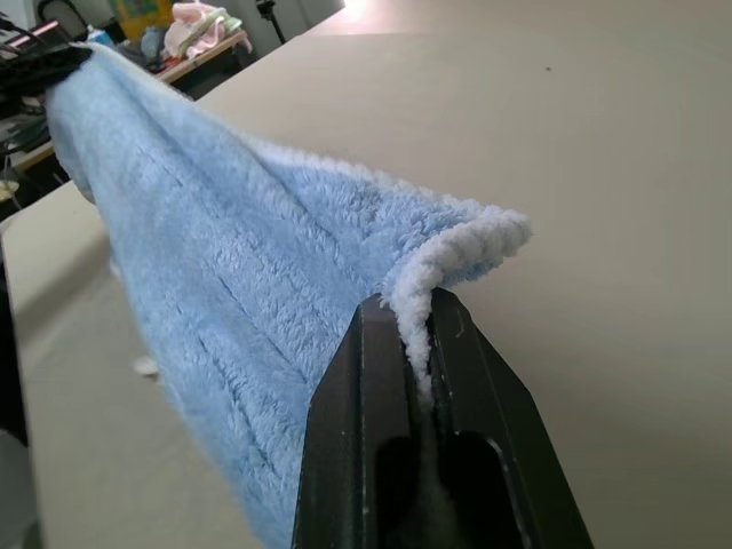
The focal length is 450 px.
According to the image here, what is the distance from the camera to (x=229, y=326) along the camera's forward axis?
111mm

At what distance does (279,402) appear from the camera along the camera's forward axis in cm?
9.2

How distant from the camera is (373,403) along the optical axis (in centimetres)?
6.1

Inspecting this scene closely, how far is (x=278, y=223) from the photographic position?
0.382ft

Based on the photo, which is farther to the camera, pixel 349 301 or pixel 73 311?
pixel 73 311

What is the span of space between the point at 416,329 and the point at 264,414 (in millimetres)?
40

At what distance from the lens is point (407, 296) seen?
2.99 inches

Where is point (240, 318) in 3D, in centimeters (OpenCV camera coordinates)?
(-2.9, 1.1, 11.1)

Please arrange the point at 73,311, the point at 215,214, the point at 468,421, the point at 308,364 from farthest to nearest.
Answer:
the point at 73,311
the point at 215,214
the point at 308,364
the point at 468,421

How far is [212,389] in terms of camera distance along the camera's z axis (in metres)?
0.102

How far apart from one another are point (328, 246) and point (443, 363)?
0.161ft

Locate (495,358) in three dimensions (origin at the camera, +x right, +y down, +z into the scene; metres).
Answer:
(0.020, 0.013, 0.067)

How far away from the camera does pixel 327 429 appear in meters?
0.061

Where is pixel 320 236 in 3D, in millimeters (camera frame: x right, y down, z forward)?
(-10, -9, 109)

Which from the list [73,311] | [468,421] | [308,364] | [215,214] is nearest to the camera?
[468,421]

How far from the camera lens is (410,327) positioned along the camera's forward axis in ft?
0.238

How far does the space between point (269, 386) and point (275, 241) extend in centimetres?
3.8

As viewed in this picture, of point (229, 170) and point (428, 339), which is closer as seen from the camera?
point (428, 339)

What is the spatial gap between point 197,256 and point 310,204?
0.125ft

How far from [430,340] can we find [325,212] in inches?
2.02

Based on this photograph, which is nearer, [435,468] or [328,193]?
[435,468]

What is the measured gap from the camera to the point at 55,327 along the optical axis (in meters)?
0.415

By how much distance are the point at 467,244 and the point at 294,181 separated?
0.057 metres
